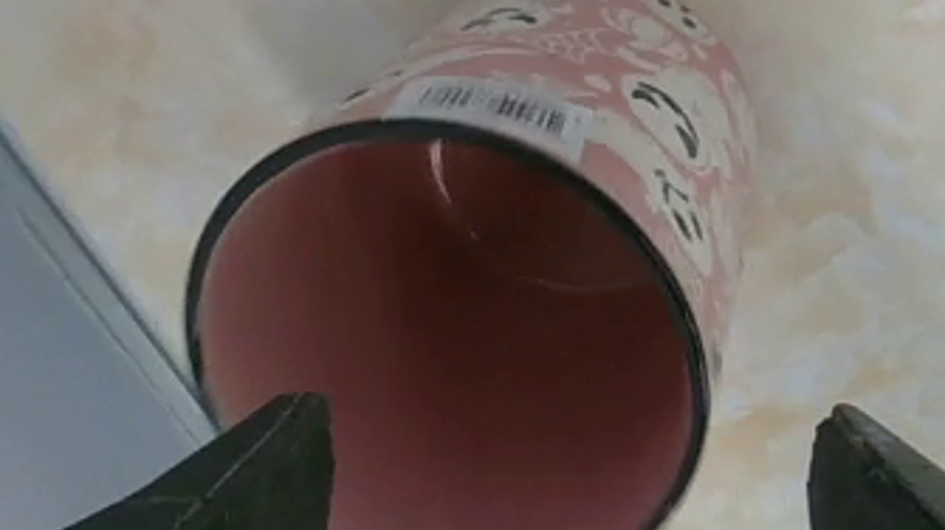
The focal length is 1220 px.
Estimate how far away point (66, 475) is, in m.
0.36
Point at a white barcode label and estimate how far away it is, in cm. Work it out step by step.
Position in the image: (475, 102)
Endpoints: (405, 89), (586, 133)
Span in pixels = √((586 - 405)² + (133 - 89)²) = 186 px
Real span ≈ 2.8 cm
Depth = focal length · real span / span in pixels = 1220 · 2.8 / 186 = 18.4 cm
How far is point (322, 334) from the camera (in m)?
0.23
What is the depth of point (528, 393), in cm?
26.2
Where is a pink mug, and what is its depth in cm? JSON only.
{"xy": [466, 263], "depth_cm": 30.0}
